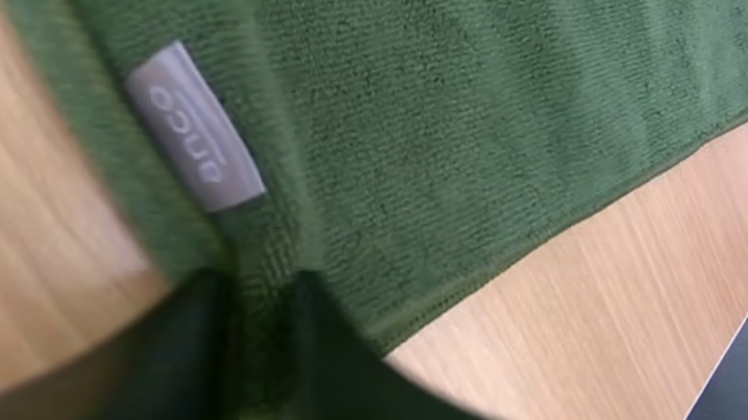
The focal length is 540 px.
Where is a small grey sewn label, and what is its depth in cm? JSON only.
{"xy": [195, 126], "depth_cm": 11.3}
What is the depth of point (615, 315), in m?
0.20
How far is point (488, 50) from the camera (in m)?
0.16
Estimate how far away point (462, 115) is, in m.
0.15
